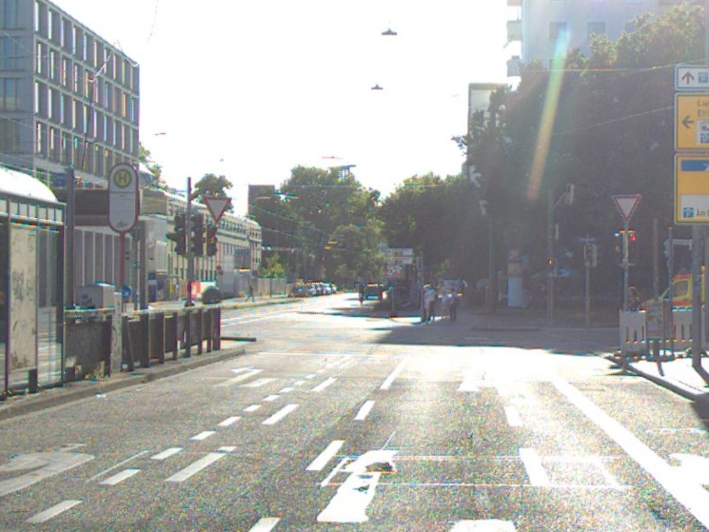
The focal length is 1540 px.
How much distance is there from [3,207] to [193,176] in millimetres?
23495

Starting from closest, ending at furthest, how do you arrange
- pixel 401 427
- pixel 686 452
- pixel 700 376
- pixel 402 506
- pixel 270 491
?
pixel 402 506
pixel 270 491
pixel 686 452
pixel 401 427
pixel 700 376

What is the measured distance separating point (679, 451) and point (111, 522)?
21.4ft

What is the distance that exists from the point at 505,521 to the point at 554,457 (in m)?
4.13

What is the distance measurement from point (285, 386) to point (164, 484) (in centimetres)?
1215

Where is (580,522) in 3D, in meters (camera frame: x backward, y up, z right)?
(-10.26, -1.65, 1.52)

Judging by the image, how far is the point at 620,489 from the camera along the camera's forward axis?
469 inches

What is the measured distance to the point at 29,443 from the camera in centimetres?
1537

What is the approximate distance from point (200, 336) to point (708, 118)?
12205 millimetres

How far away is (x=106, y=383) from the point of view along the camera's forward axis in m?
23.5

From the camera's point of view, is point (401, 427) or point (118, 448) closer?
point (118, 448)

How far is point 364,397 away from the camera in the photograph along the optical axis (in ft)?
73.3

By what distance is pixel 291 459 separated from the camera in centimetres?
1409

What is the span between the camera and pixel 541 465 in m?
13.6

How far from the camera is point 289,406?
20.3 m

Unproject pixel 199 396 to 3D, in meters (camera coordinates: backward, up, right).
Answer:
(-22.11, -1.77, -2.19)

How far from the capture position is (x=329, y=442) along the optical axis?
15829 millimetres

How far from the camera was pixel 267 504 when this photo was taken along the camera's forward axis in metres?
11.1

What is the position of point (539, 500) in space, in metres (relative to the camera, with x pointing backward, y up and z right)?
(-11.29, -1.66, 1.37)

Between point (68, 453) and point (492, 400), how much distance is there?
859 cm

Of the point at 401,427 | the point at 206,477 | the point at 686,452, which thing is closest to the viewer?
the point at 206,477

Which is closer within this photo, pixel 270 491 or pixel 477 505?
pixel 477 505

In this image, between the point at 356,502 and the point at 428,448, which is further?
the point at 428,448
